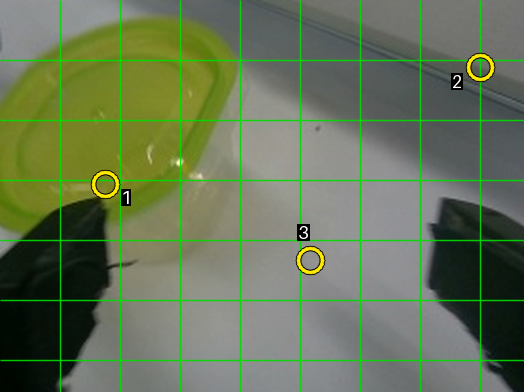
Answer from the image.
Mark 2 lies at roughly 7in from the camera.
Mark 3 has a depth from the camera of 7in.
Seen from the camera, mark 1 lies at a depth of 5in.
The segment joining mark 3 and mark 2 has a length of 4in.
